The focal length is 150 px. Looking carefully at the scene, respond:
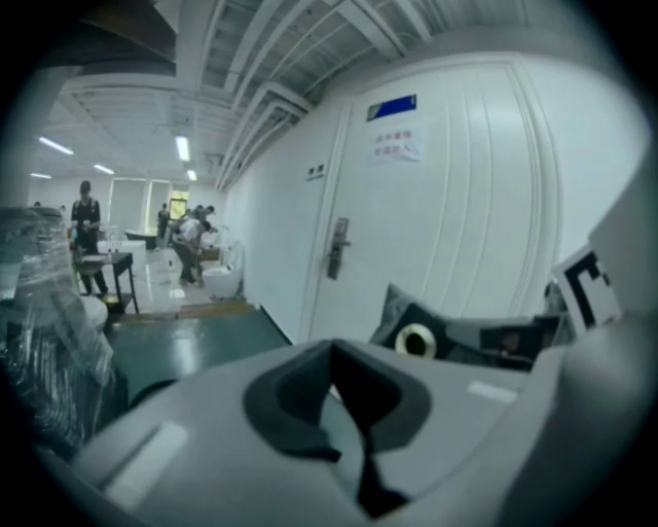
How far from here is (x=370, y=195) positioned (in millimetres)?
682

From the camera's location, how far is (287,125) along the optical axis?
4.456 feet

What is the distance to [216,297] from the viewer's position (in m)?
2.231

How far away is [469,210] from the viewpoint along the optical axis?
0.407 m

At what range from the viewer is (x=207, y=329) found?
3.917 ft

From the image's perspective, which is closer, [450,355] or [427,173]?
[450,355]

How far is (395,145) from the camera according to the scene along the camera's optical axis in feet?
1.884

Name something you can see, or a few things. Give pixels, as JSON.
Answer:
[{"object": "round collar", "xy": [416, 340]}]

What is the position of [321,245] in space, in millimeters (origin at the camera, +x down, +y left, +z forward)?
(-108, 59, 926)

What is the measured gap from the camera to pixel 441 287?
48.4 centimetres

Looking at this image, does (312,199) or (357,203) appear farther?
(312,199)

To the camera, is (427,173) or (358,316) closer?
(427,173)

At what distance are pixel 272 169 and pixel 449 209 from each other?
72.47 inches

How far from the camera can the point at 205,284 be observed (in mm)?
2112

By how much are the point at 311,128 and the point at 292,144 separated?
0.303m

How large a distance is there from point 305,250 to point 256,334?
98.7 cm

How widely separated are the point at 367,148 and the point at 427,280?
0.692 m

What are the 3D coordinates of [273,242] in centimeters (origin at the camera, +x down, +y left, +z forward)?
(-20.8, 56.3, 147.2)
